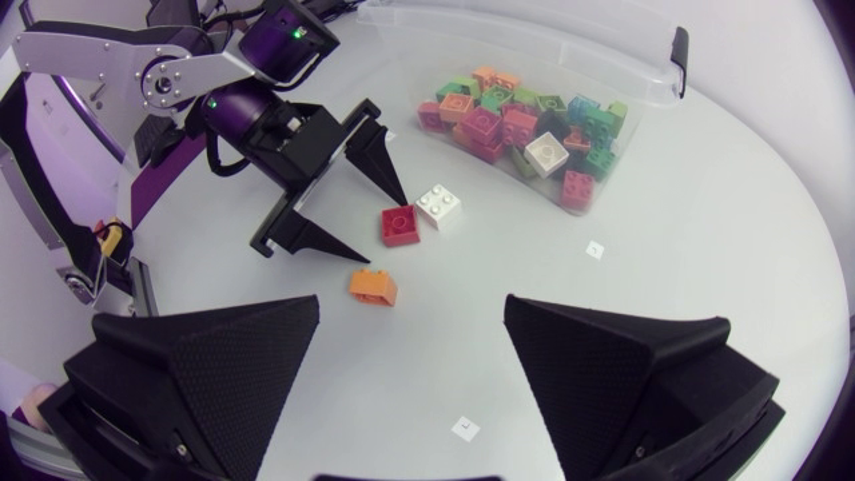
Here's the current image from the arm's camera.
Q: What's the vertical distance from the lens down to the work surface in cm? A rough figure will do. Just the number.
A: 25
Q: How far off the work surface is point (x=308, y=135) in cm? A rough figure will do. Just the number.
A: 15
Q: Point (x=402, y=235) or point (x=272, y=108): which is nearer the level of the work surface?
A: point (x=402, y=235)
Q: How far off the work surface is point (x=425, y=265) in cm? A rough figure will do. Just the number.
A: 0
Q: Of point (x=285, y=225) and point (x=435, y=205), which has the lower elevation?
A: point (x=435, y=205)
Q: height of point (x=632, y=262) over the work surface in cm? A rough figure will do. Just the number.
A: 0
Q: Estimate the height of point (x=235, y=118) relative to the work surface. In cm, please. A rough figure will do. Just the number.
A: 16
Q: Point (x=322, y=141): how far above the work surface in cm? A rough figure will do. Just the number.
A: 14
